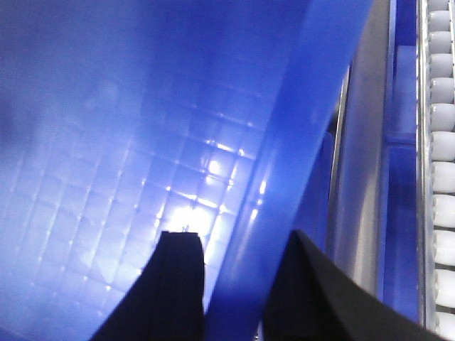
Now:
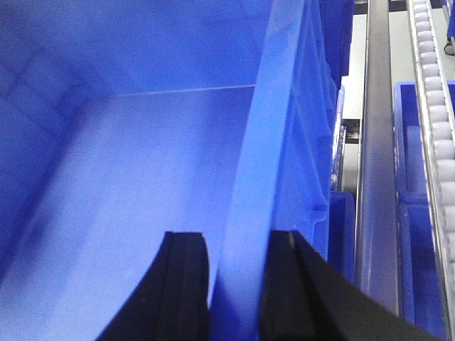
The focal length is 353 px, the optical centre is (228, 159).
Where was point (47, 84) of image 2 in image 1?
out of view
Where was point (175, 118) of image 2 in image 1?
out of view
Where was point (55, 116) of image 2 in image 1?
out of view
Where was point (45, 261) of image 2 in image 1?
[15, 137]
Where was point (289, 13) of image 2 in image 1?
out of view
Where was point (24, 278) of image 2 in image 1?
out of view
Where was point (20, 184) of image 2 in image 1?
out of view
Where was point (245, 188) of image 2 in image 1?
moved
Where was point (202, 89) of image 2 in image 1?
out of view
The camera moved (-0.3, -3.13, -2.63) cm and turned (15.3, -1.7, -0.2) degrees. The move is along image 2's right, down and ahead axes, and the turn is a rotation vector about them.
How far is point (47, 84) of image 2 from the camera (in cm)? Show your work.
Same point in image 1: out of view, so can't triangulate
Depth ≈ 39.2 cm
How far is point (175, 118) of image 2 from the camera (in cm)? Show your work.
Same point in image 1: out of view, so can't triangulate
Depth ≈ 35.7 cm
